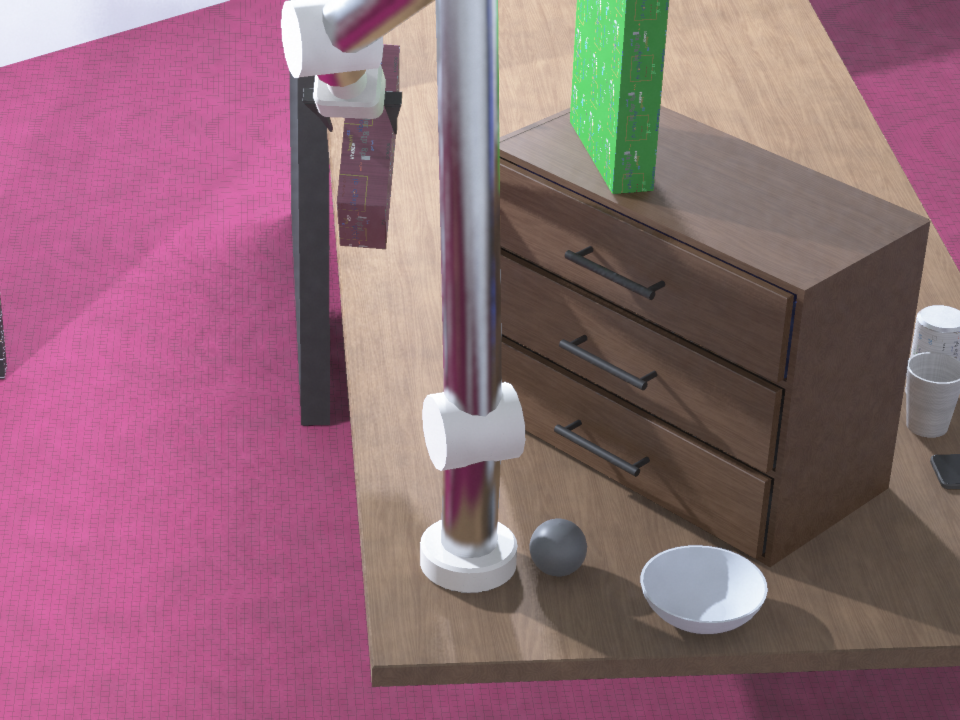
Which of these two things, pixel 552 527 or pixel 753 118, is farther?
pixel 753 118

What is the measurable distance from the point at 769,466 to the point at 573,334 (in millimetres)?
304

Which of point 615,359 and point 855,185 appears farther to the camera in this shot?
point 855,185

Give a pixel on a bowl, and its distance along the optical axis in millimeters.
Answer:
(703,588), 2578 millimeters

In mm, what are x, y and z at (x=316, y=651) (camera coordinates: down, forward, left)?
(450, 3460, 252)

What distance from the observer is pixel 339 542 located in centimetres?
370.2

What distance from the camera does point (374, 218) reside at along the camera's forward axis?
108.16 inches

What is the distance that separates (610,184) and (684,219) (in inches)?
4.15

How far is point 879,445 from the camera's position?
2.71 m

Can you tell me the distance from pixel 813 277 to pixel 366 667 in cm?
124.9

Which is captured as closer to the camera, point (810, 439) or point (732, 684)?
point (810, 439)

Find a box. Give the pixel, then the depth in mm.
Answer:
[368,170], 2715 mm

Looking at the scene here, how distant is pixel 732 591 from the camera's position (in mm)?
2567

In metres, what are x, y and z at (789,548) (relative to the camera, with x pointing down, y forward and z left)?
(0.222, 2.643, -0.365)

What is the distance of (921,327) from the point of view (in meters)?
2.88

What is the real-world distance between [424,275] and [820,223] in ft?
2.56

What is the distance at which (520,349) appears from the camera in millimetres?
2794

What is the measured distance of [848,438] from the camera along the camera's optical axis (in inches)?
103.98

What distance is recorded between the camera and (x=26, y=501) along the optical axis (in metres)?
3.77
